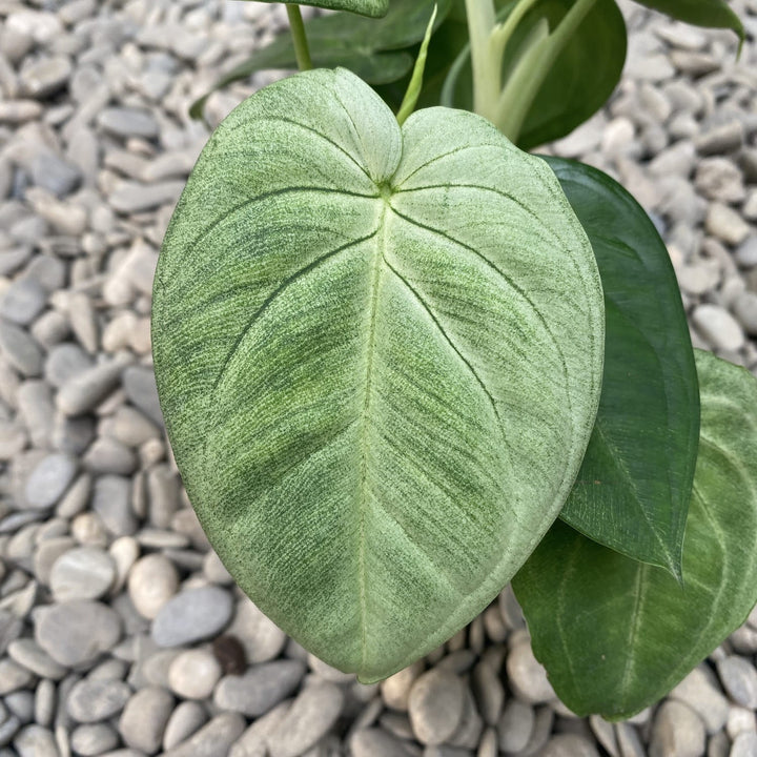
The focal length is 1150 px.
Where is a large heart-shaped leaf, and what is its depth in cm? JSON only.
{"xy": [375, 364], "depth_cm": 26.9}
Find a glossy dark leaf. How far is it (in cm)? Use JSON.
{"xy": [634, 382], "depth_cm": 32.1}
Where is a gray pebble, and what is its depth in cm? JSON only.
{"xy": [259, 688], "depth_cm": 41.9}
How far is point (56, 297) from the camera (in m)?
0.570
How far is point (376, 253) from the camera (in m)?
0.272
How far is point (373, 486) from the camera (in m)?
0.270
